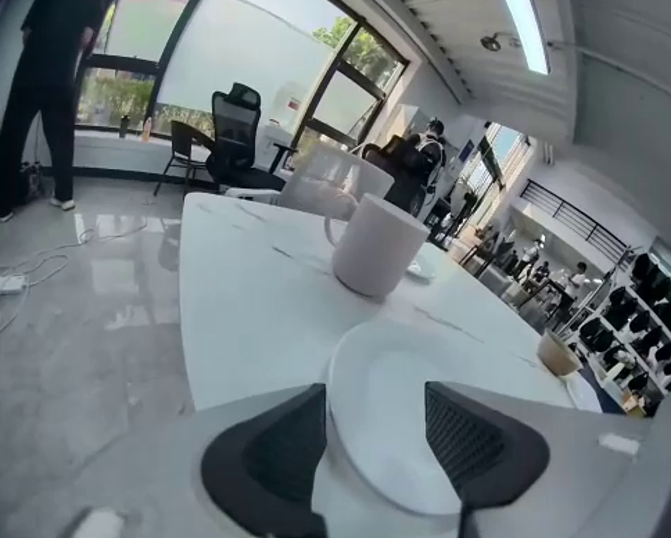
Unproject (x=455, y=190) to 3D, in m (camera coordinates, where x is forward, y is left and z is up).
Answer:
(3.953, -2.539, 1.759)

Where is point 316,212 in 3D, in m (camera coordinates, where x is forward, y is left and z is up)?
(1.034, 0.096, 0.277)

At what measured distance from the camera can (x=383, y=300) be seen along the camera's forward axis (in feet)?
0.77

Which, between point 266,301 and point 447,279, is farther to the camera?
point 447,279

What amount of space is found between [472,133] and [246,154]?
4142 millimetres

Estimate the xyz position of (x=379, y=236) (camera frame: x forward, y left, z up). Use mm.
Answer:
(194, -41, 31)

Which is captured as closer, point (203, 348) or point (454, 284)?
point (203, 348)

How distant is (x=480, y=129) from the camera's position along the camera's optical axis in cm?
327.9

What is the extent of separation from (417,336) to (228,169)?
73.46 inches

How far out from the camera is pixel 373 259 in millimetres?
205

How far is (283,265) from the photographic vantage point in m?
0.21

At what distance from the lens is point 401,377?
0.14 m

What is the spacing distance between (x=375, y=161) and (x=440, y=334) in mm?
1280

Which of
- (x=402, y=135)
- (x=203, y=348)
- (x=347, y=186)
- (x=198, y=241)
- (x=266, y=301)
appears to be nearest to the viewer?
(x=203, y=348)

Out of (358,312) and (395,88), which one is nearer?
(358,312)

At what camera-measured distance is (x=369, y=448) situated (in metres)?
0.09

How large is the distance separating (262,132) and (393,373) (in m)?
2.29

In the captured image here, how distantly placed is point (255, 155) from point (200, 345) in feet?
7.35

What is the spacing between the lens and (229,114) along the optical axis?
1441 millimetres

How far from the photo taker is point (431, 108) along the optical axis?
2618 millimetres

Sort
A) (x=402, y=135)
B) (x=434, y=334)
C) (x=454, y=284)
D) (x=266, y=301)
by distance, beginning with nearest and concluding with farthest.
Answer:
(x=266, y=301)
(x=434, y=334)
(x=454, y=284)
(x=402, y=135)

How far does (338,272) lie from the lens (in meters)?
0.23

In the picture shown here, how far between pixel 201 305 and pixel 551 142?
12.549 feet
